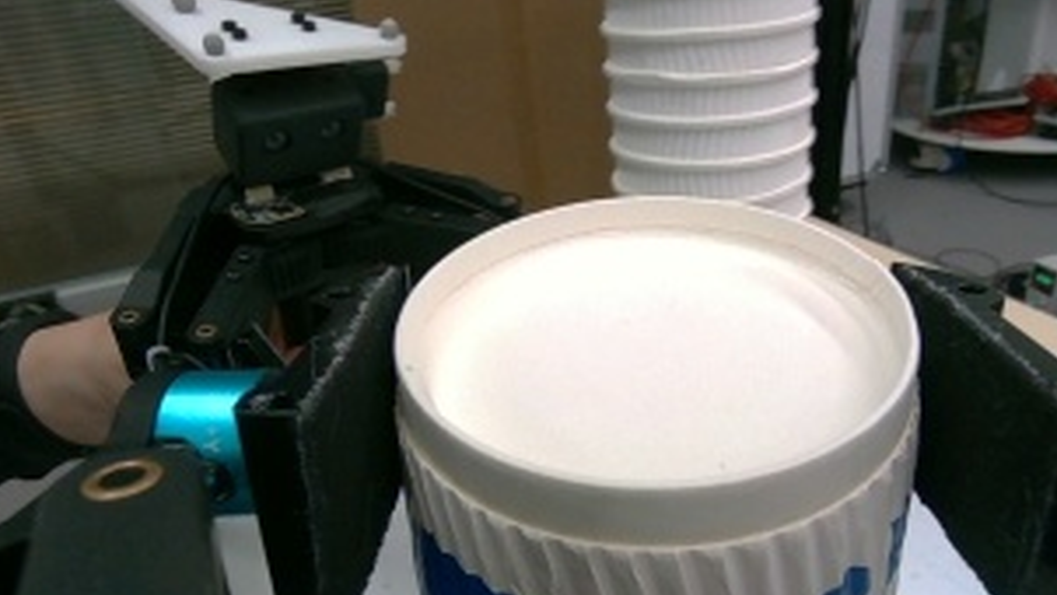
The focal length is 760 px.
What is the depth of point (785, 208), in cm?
28.9
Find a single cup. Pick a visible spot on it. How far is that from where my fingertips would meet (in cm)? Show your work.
Where the fingertips would meet: pixel (648, 403), depth: about 11.2 cm
Single cup: pixel (652, 519), depth: about 7.1 cm
Forward = object depth - fingertip depth = 7.1 - 11.2 = -4.1 cm
Right of the fingertips: about -0.3 cm
Down from the fingertips: about 0.8 cm
Distance = sqrt(forward^2 + right^2 + down^2) = sqrt((-4.1)^2 + (-0.3)^2 + 0.8^2) = 4.2 cm
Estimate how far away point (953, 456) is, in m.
0.093
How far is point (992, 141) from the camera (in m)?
2.622
